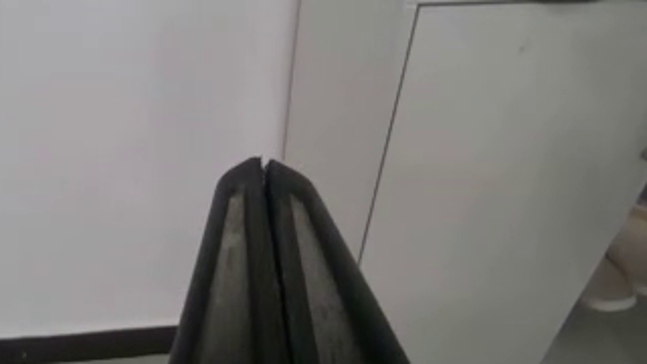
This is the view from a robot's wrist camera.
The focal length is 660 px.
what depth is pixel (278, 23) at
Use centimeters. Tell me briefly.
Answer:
By my estimate, pixel (278, 23) is 71.1 cm from the camera.
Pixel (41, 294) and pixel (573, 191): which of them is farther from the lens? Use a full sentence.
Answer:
Of pixel (41, 294) and pixel (573, 191), the camera is farther from pixel (41, 294).
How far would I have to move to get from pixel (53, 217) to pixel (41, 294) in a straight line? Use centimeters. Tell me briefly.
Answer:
Straight-line distance, pixel (53, 217) to pixel (41, 294): 15.1 cm.
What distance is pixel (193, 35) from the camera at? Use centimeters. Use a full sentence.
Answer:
From where the picture was taken, pixel (193, 35) is about 69.3 cm away.
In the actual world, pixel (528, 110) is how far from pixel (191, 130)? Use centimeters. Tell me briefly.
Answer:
Straight-line distance, pixel (528, 110) to pixel (191, 130): 39.7 cm.
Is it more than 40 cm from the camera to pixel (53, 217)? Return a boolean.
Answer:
true
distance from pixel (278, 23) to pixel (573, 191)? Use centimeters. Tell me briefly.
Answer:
The distance separating pixel (278, 23) and pixel (573, 191) is roughly 33.1 cm.
